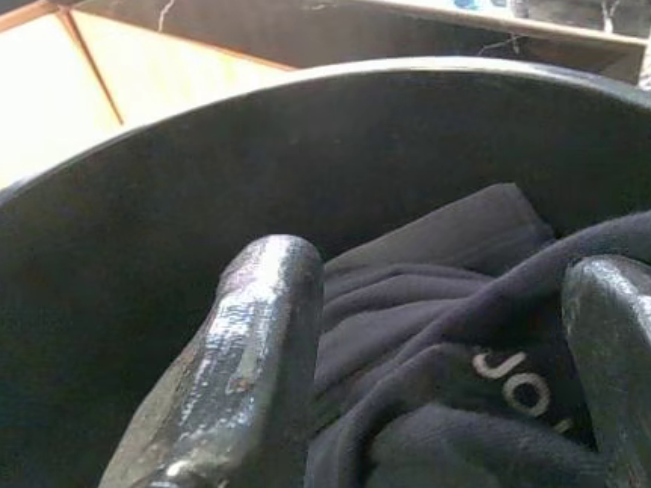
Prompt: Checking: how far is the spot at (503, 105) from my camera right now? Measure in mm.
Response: Around 235mm.

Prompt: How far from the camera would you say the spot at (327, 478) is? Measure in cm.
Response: It's 14.5cm away.

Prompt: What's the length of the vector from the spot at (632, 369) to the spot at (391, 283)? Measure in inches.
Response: ~5.2in

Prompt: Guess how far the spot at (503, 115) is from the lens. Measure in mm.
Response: Depth: 238mm.

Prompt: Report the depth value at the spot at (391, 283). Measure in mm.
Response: Its depth is about 203mm.

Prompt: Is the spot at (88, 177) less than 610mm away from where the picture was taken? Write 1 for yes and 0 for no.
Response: 1

